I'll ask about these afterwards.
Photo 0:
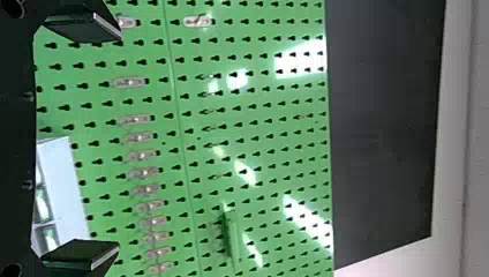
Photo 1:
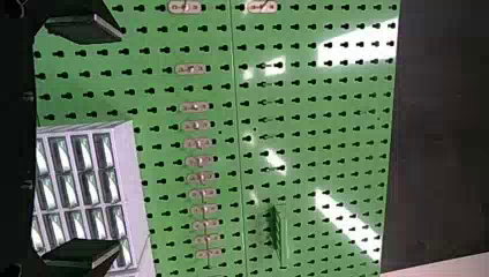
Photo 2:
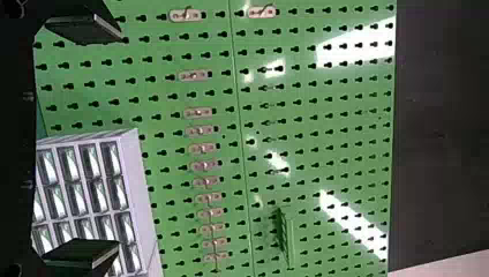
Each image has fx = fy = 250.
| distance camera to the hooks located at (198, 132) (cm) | 68.8 |
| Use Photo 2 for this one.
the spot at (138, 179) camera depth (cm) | 60.8 |
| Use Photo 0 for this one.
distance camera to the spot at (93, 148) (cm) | 64.6 |
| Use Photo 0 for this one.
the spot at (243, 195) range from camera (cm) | 79.0 |
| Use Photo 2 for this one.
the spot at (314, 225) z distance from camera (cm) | 80.6 |
